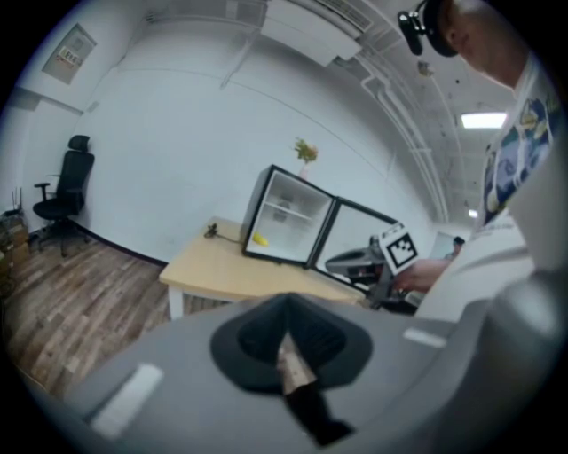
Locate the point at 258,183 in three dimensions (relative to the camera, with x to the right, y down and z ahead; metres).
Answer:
(-0.153, -0.256, 0.738)

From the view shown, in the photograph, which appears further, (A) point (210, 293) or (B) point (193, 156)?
(B) point (193, 156)

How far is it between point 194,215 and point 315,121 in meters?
1.67

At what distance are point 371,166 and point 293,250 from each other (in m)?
1.90

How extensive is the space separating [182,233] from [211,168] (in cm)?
68.6

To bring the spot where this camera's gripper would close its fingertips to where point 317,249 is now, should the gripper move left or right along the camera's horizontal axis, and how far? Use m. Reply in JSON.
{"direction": "right", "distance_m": 0.171}

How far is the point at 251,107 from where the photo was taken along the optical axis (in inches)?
41.00

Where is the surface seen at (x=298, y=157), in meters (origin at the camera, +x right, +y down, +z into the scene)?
(0.090, -0.476, 0.841)

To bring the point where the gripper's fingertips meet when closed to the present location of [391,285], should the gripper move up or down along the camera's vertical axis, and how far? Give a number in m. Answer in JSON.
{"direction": "down", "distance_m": 0.066}

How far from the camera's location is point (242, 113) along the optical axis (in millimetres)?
1028

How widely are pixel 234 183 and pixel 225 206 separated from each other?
0.23 metres

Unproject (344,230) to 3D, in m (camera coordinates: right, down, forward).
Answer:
(0.324, 0.015, 0.692)

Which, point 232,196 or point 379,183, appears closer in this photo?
point 232,196

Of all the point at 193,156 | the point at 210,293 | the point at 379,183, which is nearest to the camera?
the point at 210,293

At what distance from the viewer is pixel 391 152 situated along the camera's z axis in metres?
1.92

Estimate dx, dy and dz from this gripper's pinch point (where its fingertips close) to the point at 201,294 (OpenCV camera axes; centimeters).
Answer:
(-28.2, 16.6, 25.5)

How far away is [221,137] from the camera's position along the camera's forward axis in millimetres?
1030

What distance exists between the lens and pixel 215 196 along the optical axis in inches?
44.94

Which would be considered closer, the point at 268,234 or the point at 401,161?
the point at 268,234

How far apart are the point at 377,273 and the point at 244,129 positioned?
1453mm

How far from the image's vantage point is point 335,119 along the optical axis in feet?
4.56

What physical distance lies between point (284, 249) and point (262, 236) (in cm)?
16.9

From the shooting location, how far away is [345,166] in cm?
157.6

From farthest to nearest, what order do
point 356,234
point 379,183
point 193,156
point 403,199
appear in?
point 403,199
point 379,183
point 193,156
point 356,234

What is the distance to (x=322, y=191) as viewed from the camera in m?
0.70

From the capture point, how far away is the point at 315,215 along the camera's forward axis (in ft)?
2.69

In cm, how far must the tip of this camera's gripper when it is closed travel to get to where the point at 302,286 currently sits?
53.9
